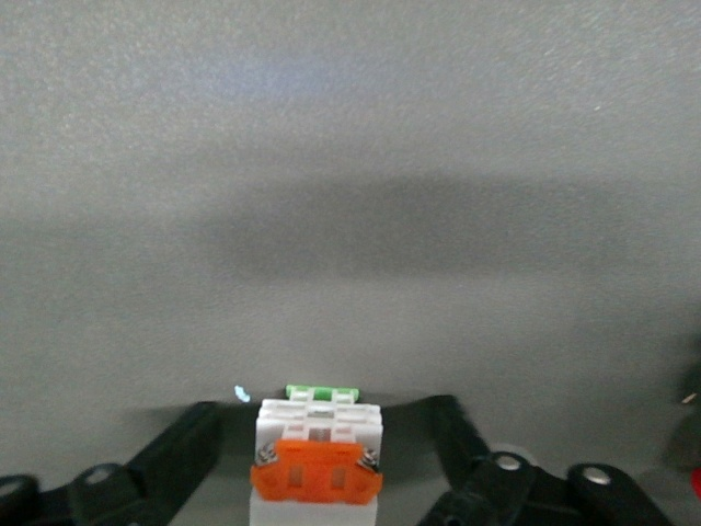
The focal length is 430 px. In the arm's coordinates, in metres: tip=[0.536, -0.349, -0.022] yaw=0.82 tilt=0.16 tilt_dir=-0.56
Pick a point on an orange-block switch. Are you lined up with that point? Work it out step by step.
Orange-block switch: at (308, 471)
Where the gripper would land: (327, 428)
Gap right in the picture ≈ -0.003 m
Gap up in the picture ≈ 0.016 m, ignoring height (the point only appears below the landing spot because of the viewpoint)
Picture right, in the arm's axes = (cos(yaw), sin(yaw)) = (cos(0.82), sin(0.82)) = (0.682, 0.731)
Picture up, in the arm's axes = (-sin(yaw), cos(yaw)) = (-0.731, 0.682)
Move = gap right · picture right + gap up · picture up = -0.003 · (0.682, 0.731) + 0.016 · (-0.731, 0.682) = (-0.014, 0.009) m
Target = tip + move = (0.536, -0.349) + (-0.014, 0.009) = (0.522, -0.340) m
Distance to move = √((-0.014)² + 0.009²) = 0.017 m
Lined up (within 0.02 m)? 0.017 < 0.02, so yes
